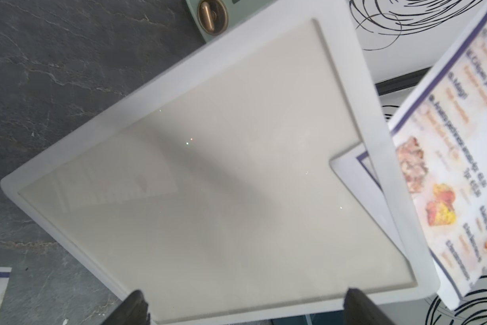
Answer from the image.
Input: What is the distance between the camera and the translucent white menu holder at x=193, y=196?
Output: 13.8 cm
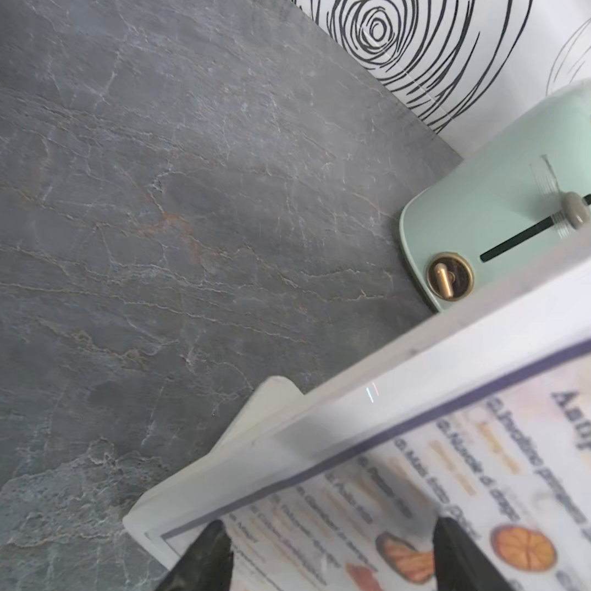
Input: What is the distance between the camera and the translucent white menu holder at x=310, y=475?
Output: 9.8 cm
